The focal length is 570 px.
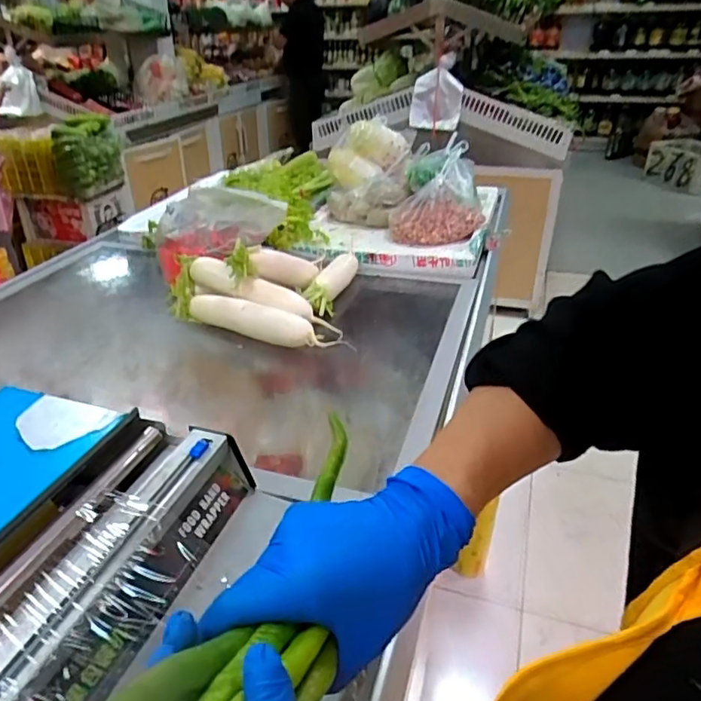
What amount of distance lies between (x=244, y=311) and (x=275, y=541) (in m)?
0.692

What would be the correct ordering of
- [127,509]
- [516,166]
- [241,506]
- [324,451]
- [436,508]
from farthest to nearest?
[516,166] → [324,451] → [241,506] → [127,509] → [436,508]

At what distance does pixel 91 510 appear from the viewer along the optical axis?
45.1cm

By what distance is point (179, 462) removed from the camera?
499mm

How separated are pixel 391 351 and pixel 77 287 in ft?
2.483

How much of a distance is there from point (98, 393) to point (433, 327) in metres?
0.643

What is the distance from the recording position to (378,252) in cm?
128.8

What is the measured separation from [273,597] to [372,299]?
0.894 meters

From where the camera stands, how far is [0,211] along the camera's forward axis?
7.345 ft

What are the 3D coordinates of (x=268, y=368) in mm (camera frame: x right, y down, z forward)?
(-162, 35, 1125)

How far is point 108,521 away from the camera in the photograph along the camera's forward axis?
0.441 m

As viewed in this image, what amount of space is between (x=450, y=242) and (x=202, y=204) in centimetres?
57.5

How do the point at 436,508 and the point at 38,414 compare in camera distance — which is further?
the point at 38,414

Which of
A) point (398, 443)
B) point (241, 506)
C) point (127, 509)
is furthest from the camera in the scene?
point (398, 443)

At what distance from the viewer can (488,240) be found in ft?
4.403

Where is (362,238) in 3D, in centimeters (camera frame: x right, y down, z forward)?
(2.8, -27.3, 140.3)

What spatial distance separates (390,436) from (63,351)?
69.8cm

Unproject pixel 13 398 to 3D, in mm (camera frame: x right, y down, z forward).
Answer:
(-345, 49, 572)

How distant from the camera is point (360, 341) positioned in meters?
1.100

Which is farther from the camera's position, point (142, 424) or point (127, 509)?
point (142, 424)

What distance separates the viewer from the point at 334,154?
163.7 centimetres

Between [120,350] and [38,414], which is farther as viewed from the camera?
[120,350]

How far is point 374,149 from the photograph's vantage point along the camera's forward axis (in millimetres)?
1600
